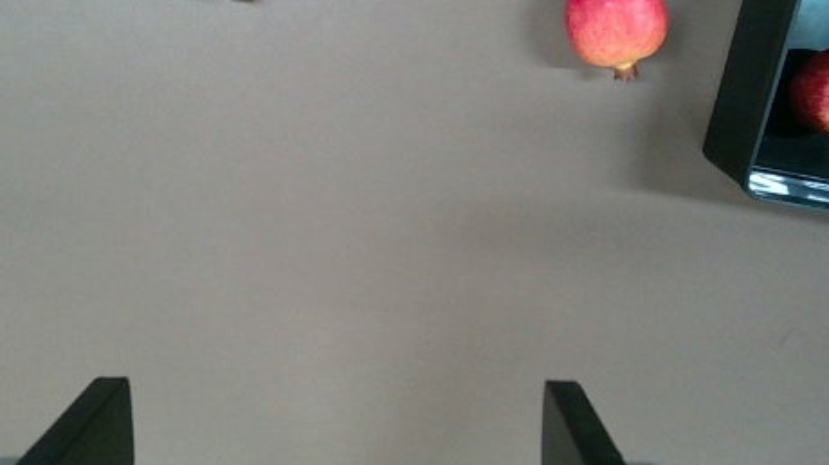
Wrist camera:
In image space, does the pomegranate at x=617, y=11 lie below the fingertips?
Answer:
No.
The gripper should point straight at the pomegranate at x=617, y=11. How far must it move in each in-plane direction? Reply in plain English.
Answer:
Needs 185 millimetres right and 136 millimetres up to point at the pomegranate at x=617, y=11.
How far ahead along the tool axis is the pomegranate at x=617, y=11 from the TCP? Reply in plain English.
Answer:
The pomegranate at x=617, y=11: 364 millimetres.
